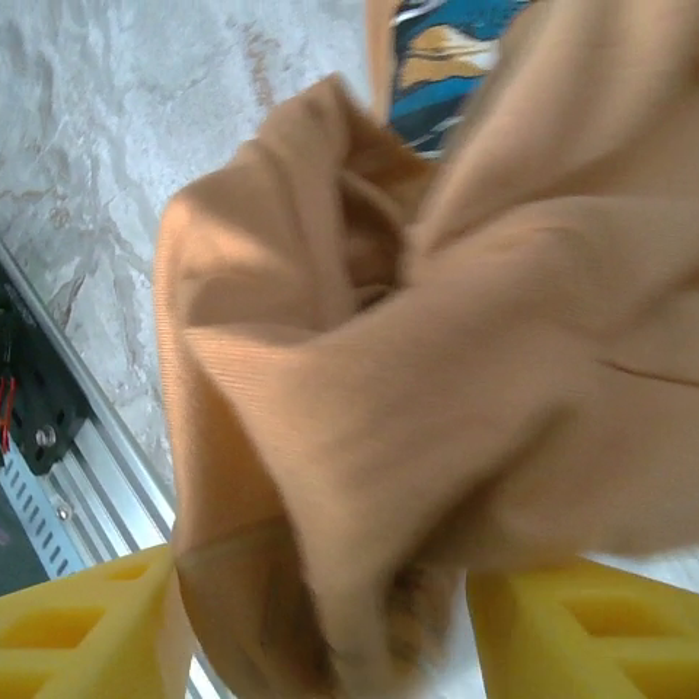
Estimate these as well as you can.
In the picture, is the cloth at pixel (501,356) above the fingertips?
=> yes
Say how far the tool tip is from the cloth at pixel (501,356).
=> 4.5 centimeters
